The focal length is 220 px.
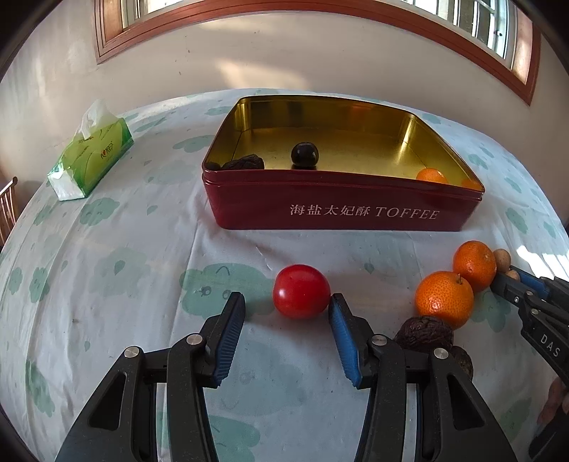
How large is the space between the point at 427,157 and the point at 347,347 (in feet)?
0.837

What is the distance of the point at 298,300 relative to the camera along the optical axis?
0.348 feet

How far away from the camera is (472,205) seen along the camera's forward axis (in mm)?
138

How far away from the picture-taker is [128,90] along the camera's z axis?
45.0cm

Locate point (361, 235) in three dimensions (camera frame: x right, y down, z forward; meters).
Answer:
(0.057, -0.004, 0.159)

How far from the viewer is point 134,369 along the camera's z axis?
2.11 inches

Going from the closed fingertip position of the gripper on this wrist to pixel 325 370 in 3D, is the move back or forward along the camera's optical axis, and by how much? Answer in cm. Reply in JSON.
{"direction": "back", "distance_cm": 2.8}

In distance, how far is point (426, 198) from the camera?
0.442 ft

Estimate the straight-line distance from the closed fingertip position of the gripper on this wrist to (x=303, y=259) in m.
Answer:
0.030

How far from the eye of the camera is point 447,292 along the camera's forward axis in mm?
95

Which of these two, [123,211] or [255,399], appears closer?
[255,399]

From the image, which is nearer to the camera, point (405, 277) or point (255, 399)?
point (255, 399)

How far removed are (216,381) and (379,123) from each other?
322mm

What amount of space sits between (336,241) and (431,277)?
72mm

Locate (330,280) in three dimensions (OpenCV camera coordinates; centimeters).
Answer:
(2.9, 2.6, 13.7)

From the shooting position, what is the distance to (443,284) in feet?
0.323

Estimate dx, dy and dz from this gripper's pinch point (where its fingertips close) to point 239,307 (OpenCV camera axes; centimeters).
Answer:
(-2.4, 0.1, -1.9)

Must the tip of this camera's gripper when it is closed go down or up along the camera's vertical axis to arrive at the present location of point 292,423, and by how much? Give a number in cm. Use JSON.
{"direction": "down", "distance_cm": 6.1}

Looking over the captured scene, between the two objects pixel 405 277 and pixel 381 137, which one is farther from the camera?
pixel 381 137

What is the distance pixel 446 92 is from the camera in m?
0.402

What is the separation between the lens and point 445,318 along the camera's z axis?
92 mm

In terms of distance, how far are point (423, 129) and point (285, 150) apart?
7.18 inches

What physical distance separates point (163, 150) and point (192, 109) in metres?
0.166

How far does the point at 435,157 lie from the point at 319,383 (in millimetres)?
259

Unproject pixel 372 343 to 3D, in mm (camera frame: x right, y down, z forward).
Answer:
(34, 40, 74)

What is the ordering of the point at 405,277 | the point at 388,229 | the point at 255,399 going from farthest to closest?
the point at 388,229 > the point at 405,277 > the point at 255,399

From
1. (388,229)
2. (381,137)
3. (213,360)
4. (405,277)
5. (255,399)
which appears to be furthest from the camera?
(381,137)
